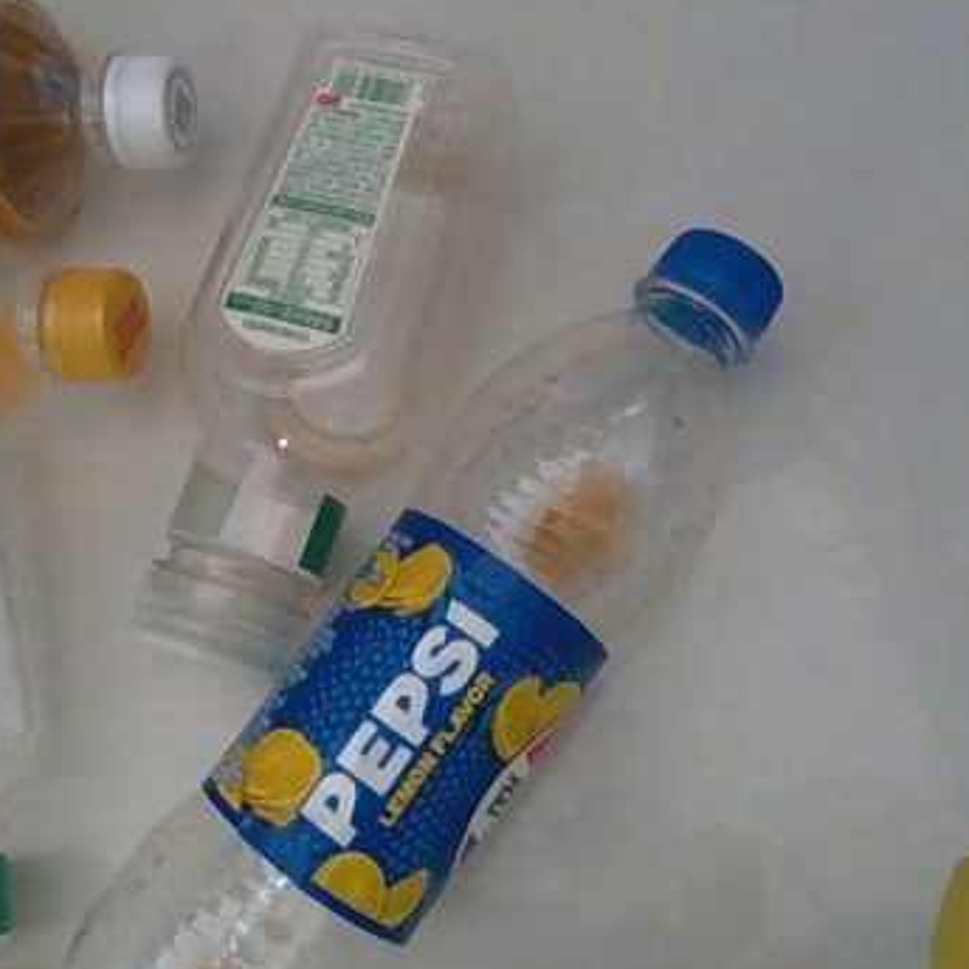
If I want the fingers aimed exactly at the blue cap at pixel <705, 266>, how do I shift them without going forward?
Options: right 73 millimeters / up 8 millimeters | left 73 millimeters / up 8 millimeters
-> right 73 millimeters / up 8 millimeters
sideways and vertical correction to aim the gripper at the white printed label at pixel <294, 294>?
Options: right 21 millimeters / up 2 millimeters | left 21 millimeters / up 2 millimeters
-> left 21 millimeters / up 2 millimeters
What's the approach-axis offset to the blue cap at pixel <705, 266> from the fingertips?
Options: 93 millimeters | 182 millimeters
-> 182 millimeters
